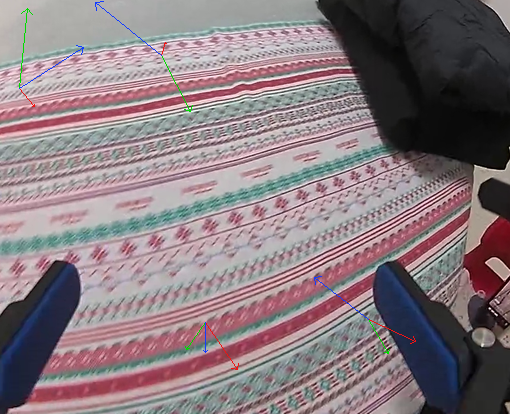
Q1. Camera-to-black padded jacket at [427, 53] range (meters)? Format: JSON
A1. {"result_m": 0.388}

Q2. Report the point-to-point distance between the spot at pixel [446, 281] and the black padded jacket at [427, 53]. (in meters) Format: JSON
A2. {"result_m": 0.290}

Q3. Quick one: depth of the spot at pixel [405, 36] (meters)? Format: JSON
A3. {"result_m": 0.415}

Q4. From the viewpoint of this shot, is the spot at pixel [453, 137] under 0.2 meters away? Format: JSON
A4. {"result": false}

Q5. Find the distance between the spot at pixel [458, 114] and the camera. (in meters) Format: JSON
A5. {"result_m": 0.390}

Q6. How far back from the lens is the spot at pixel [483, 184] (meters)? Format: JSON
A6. {"result_m": 0.179}

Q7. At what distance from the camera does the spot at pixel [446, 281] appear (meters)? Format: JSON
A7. {"result_m": 0.388}

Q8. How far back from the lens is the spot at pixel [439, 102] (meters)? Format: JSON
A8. {"result_m": 0.392}

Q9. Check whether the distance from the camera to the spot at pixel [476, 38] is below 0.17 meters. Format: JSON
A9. {"result": false}

